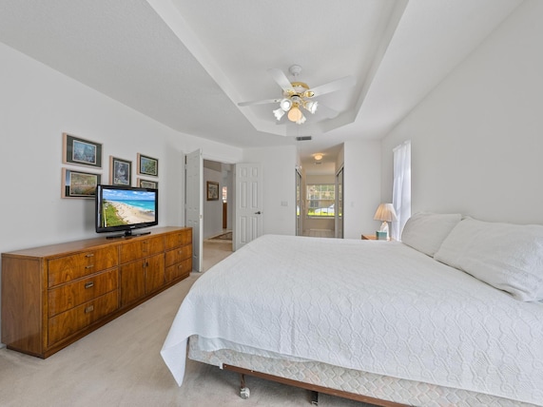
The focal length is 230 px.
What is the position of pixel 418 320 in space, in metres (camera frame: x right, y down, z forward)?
(0.69, 0.55, 1.08)

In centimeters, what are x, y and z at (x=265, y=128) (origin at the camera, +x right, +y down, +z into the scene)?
(-12, -143, 432)

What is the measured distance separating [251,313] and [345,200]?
4.05 meters

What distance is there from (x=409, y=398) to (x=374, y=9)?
2523mm

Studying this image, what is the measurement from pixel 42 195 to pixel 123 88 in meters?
1.41

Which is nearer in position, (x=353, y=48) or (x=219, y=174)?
(x=353, y=48)

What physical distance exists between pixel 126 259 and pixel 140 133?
188 centimetres

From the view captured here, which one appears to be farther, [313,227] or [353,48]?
[313,227]

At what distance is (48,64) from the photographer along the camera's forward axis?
2.07 meters

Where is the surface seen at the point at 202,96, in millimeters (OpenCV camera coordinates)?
(-858, -1313, 2747)

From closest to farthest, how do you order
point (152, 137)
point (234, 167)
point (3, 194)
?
1. point (3, 194)
2. point (152, 137)
3. point (234, 167)

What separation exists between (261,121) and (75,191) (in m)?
3.06

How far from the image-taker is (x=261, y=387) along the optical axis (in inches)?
57.7

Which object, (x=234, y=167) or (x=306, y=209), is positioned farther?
(x=306, y=209)

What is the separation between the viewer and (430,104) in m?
2.72

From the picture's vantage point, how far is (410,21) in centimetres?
163

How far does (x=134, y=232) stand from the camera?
2.93 metres

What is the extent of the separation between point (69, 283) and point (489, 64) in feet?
12.5

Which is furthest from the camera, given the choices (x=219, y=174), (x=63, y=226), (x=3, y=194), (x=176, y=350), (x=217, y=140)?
(x=219, y=174)

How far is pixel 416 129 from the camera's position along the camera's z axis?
10.1ft

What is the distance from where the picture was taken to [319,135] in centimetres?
449

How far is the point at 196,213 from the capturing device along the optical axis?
3798mm

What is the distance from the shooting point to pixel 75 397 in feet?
4.41
